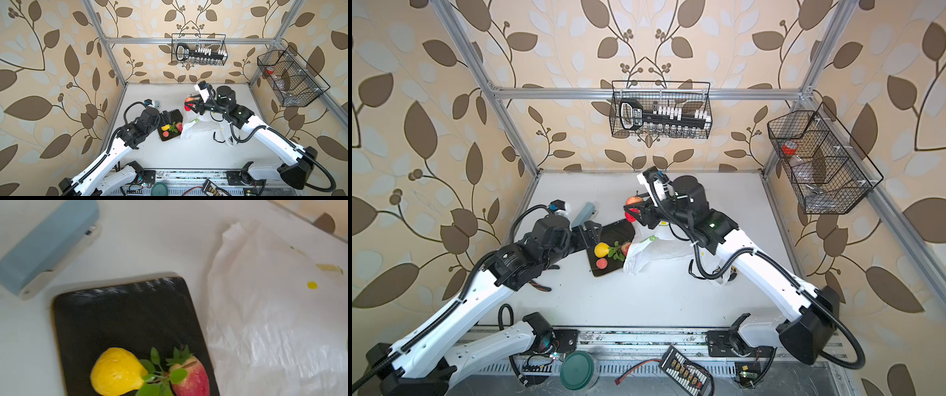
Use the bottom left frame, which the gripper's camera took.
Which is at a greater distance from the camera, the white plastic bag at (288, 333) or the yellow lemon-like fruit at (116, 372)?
Comparing the yellow lemon-like fruit at (116, 372) and the white plastic bag at (288, 333), the more distant object is the white plastic bag.
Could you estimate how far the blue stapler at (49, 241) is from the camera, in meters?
Relative to the camera, the blue stapler at (49, 241) sits at a depth of 0.271m.
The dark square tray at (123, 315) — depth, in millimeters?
The dark square tray at (123, 315) sits 327mm from the camera.
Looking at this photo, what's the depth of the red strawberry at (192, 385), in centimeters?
Along the camera's viewing axis, the red strawberry at (192, 385) is 30.4cm out.
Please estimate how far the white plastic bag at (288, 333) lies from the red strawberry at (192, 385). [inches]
A straight line from the white plastic bag at (288, 333) to the red strawberry at (192, 385) would be 5.7in long.
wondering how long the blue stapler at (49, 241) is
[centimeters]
The longest visible dimension of the blue stapler at (49, 241) is 14.8cm.
